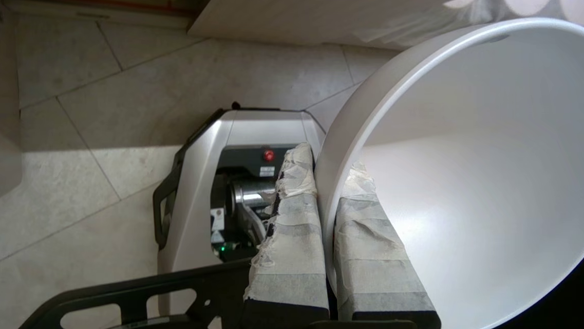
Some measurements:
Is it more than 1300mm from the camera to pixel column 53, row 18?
no
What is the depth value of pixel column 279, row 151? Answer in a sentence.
It's about 933mm away.
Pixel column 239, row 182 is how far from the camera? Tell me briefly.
917mm.
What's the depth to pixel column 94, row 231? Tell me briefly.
Estimated at 979mm.
